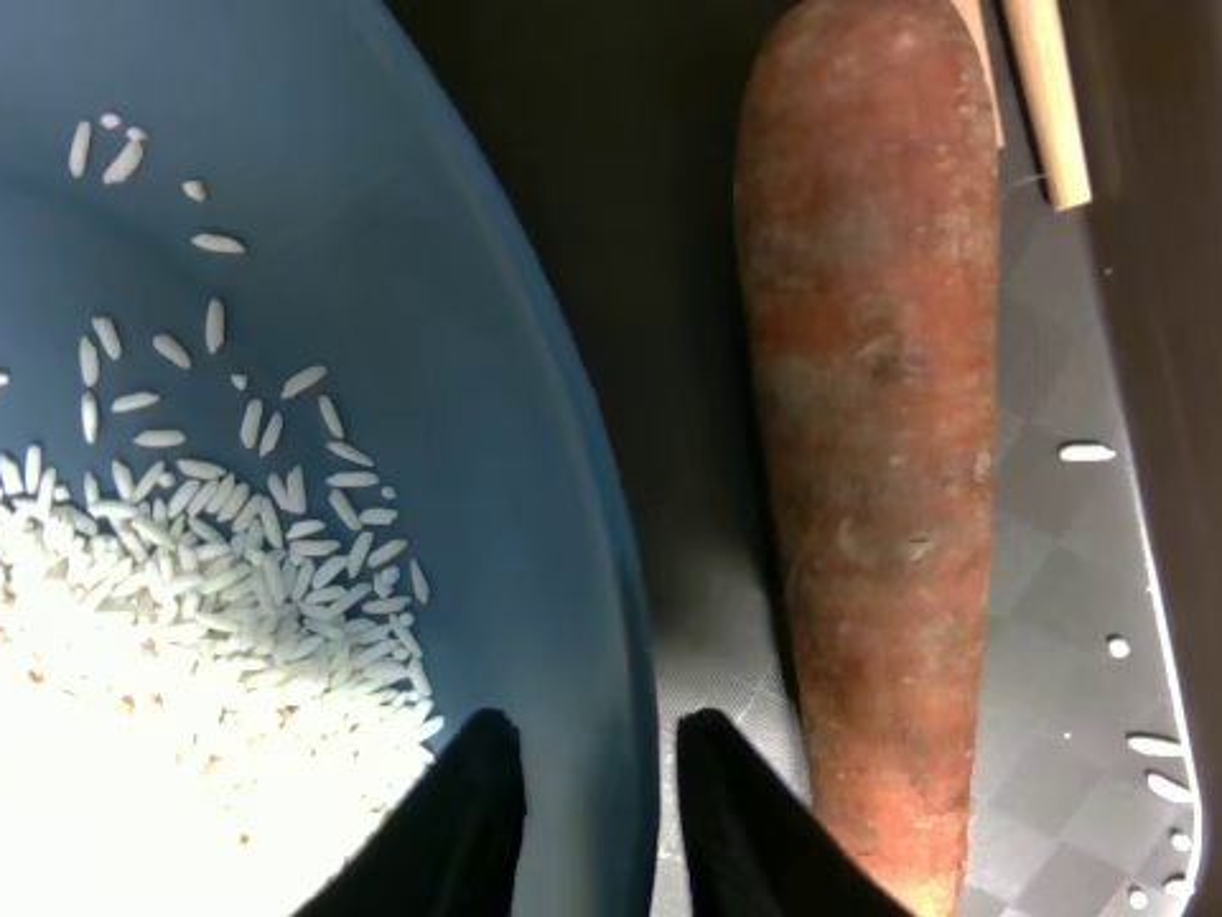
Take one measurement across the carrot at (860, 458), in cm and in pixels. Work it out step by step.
Actual span ≈ 2.3 cm
Opposite edges: (767, 458), (991, 458)
Span in the image = 991 - 767 = 224 px
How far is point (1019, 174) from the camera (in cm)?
10.2
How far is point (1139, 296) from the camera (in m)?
0.10
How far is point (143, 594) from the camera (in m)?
0.11
